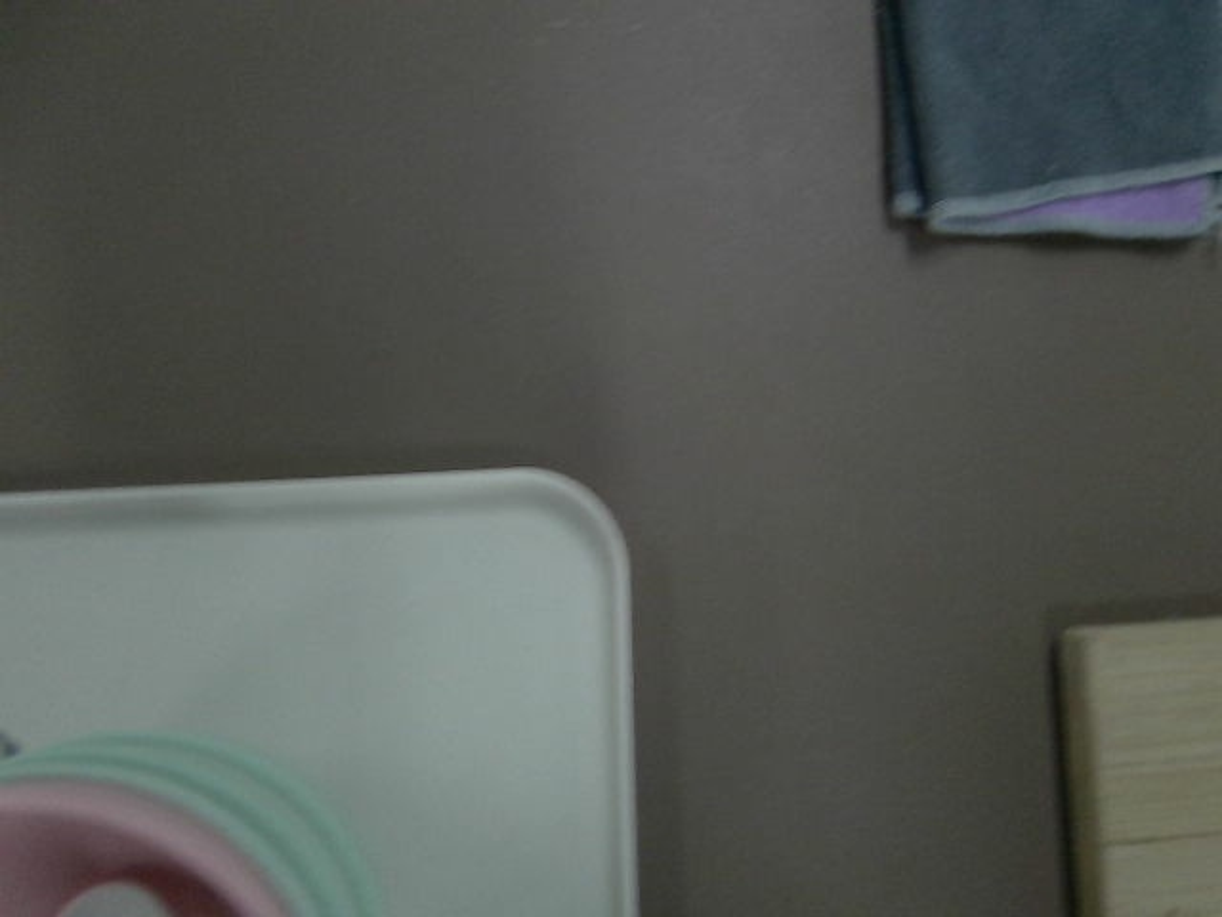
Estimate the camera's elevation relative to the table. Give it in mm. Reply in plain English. The camera is 292 millimetres above the table.
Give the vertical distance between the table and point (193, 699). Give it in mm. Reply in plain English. Relative to the table, the height of point (193, 699) is 0 millimetres.
